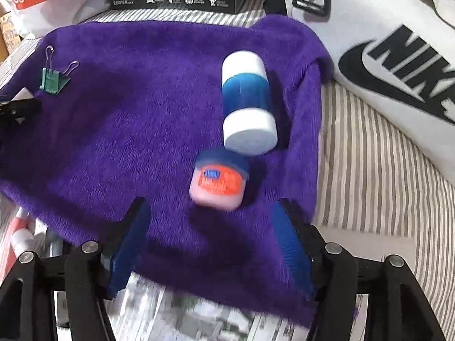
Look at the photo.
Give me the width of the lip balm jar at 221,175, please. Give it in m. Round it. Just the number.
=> 0.03
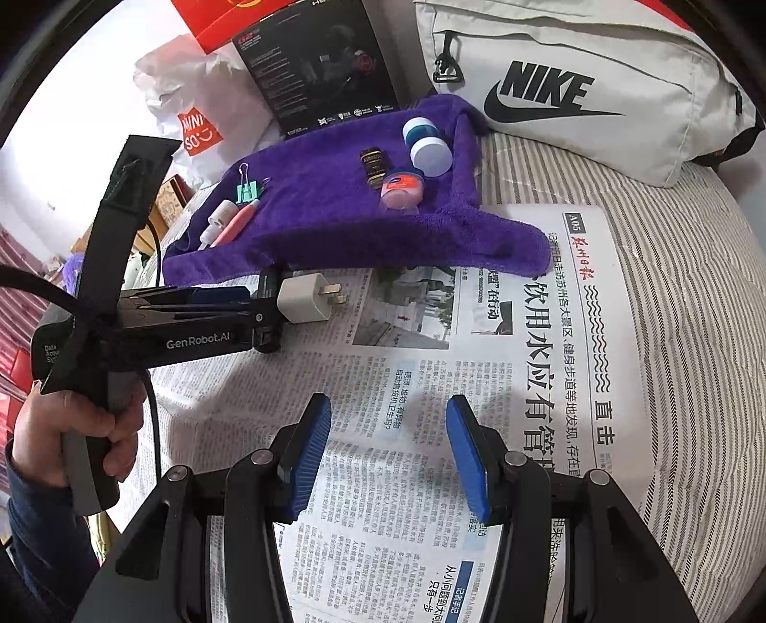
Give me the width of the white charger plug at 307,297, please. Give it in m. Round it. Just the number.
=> 0.04
